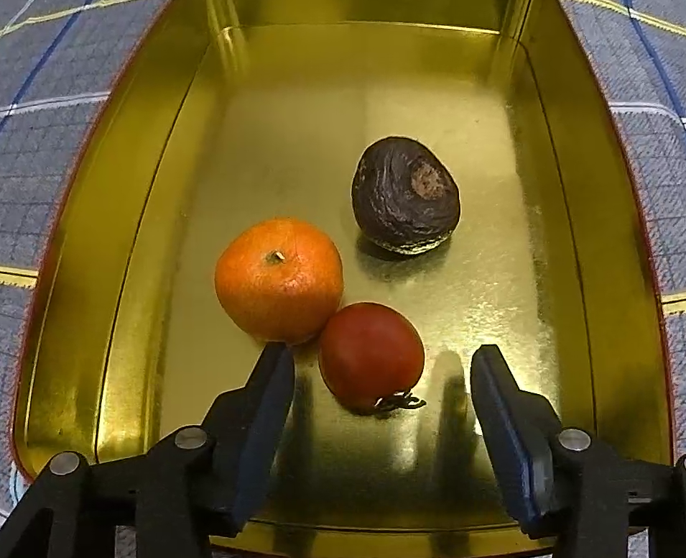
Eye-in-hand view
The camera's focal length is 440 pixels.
- depth of the spot at pixel 151,410: 14cm
- measured distance the mandarin at 279,278 to the red tomato at 371,364: 4cm
- lens-to-gold tin at 601,154 distance: 13cm
- the dark wrinkled fruit at 405,194 z-depth: 14cm
